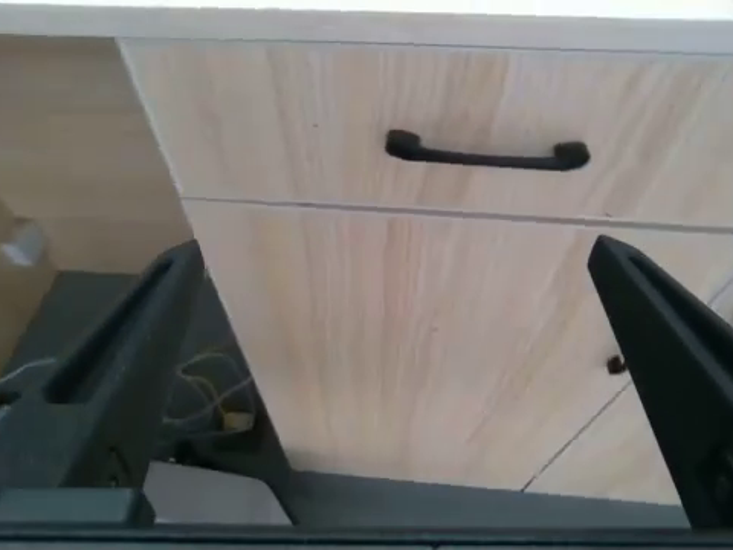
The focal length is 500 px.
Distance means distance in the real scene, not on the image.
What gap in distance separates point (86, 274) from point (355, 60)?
1.174 m

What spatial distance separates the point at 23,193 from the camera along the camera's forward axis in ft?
3.398

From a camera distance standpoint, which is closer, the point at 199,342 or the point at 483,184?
the point at 483,184

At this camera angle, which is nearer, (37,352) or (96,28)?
(96,28)

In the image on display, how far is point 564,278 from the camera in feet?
1.568

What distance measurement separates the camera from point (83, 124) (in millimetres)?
876

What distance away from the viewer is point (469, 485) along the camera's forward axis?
0.984 metres

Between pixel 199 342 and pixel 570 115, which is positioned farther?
pixel 199 342

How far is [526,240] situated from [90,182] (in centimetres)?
90.4

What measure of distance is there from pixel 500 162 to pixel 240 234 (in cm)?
23.1

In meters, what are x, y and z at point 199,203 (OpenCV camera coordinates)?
(-0.136, -0.058, 0.407)

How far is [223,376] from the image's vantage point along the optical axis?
1.115 m

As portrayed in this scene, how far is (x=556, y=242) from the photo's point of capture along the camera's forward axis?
0.430 metres

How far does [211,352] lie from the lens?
1.137 m

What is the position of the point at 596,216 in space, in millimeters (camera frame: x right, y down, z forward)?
(184, -47, 400)

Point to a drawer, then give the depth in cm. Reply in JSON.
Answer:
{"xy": [382, 306], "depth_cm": 54.0}

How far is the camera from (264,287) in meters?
0.521

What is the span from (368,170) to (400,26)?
0.372 ft

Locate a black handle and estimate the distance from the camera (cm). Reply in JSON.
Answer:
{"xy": [489, 159], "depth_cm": 33.6}
